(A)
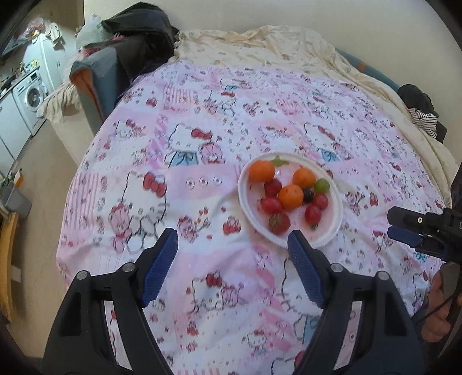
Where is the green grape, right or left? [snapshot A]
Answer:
right
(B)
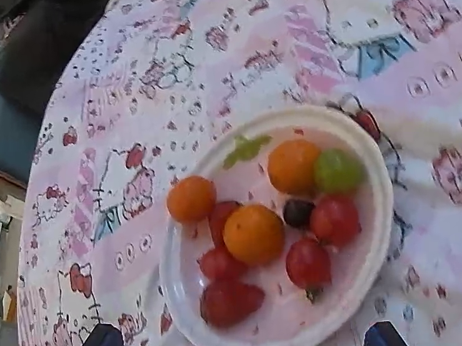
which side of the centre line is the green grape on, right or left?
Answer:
right
